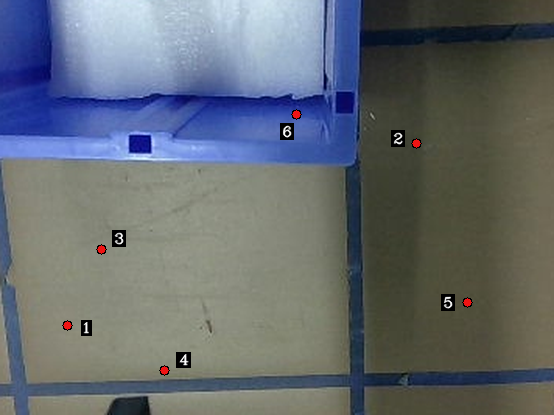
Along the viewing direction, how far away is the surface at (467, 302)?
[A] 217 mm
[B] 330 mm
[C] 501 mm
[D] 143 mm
[C]
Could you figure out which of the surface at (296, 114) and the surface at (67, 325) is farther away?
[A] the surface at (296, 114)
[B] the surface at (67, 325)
[B]
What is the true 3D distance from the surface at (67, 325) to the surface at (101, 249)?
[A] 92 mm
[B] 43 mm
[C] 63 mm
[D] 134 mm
[C]
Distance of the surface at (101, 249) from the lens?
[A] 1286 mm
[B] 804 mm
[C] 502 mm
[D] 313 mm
[C]
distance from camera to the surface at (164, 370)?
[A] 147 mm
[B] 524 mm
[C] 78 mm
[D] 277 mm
[B]
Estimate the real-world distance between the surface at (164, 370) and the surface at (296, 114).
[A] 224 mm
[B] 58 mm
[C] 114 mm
[A]
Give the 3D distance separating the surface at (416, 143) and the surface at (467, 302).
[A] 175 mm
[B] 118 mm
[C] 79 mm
[B]
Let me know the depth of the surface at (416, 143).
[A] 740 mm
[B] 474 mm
[B]
